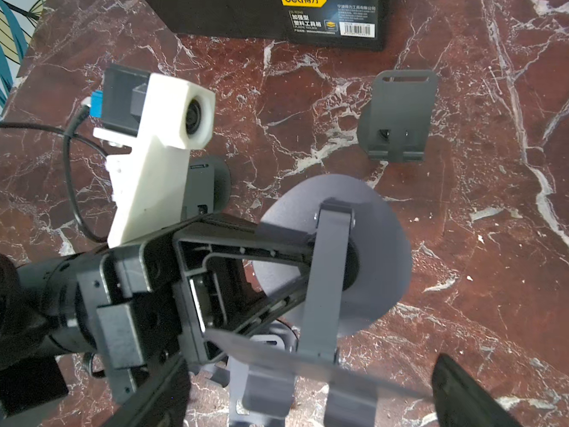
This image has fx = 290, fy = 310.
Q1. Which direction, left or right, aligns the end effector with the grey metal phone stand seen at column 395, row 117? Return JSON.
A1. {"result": "right"}

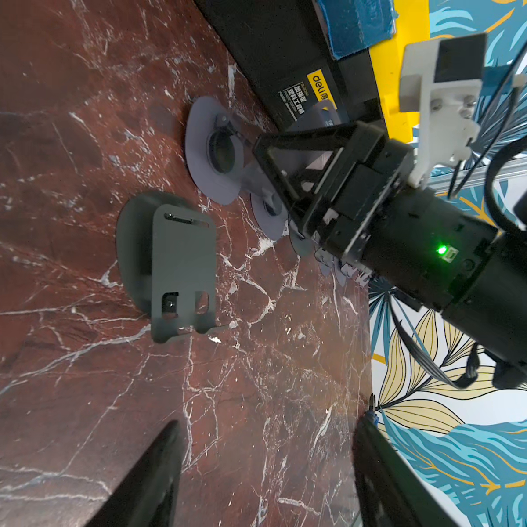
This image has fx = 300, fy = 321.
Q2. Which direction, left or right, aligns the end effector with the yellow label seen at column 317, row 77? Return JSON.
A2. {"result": "right"}

